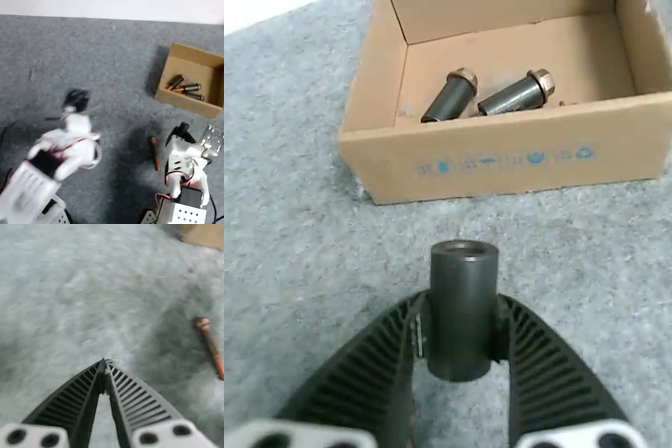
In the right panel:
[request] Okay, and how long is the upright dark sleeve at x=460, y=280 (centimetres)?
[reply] 3.7
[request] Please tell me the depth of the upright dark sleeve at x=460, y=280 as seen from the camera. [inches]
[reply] 4.2
